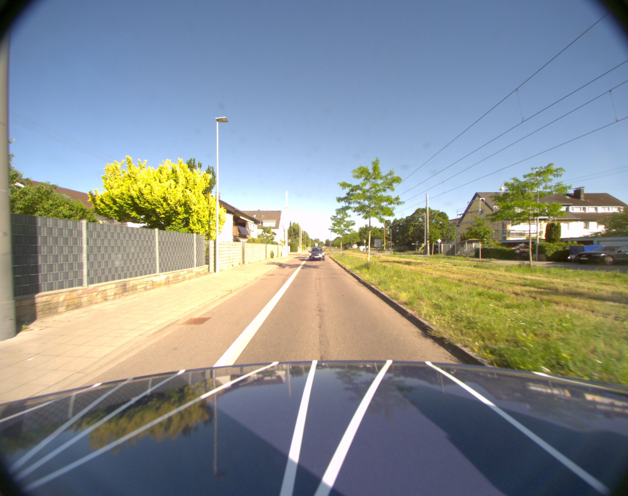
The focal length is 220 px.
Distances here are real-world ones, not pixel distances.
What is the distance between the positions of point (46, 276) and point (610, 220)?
5187cm

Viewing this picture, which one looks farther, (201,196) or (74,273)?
(201,196)

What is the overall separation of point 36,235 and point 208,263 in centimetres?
785

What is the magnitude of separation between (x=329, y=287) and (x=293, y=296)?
2.21m

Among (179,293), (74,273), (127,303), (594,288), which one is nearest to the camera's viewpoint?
(74,273)

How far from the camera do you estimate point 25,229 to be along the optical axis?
14.4 ft

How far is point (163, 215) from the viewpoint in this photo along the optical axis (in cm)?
1216

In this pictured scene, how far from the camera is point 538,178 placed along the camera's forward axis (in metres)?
12.3

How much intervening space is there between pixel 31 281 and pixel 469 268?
801 inches

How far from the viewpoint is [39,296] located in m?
4.65

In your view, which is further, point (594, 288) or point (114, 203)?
point (114, 203)

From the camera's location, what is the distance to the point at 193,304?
21.2 feet

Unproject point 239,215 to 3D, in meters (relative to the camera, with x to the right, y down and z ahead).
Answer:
(-10.25, -4.64, 29.71)

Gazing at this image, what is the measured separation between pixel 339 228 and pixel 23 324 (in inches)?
969

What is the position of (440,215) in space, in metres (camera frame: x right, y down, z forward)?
(35.73, -9.94, 62.77)

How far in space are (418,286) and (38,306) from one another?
1029 cm

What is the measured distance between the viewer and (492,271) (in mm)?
13920

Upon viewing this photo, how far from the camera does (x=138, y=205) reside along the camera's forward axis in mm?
11406

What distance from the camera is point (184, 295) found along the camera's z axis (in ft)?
24.5

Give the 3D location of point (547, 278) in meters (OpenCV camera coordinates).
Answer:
(11.41, 1.36, 10.82)

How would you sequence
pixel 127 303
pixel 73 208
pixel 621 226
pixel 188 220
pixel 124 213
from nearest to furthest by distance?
pixel 127 303, pixel 124 213, pixel 188 220, pixel 73 208, pixel 621 226

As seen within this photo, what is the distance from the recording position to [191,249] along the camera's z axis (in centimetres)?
1032
